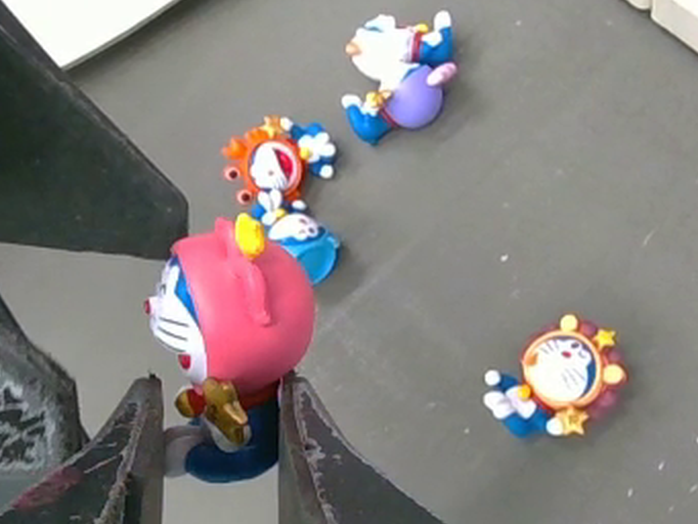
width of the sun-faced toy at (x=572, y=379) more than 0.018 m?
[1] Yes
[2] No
1
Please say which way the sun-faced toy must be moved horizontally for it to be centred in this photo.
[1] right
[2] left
2
